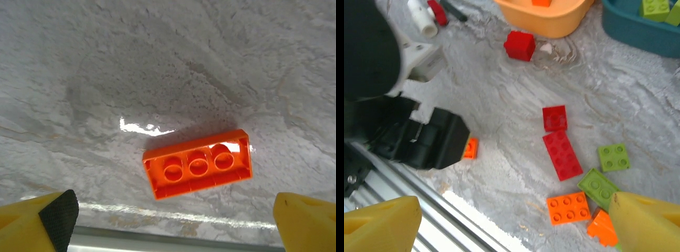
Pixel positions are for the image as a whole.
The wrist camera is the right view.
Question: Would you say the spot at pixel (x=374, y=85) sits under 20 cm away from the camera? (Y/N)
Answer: Y

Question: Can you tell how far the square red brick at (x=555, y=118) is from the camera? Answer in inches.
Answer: I'd say 11.1 in.

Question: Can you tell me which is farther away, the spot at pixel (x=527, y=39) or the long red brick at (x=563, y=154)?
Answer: The spot at pixel (x=527, y=39) is further.

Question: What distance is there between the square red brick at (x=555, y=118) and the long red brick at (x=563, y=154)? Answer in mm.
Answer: Estimated: 50 mm.

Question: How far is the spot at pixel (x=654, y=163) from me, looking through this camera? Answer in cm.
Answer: Roughly 25.6 cm from the viewpoint.

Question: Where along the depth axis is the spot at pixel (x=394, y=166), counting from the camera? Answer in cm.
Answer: It's 34.9 cm away.

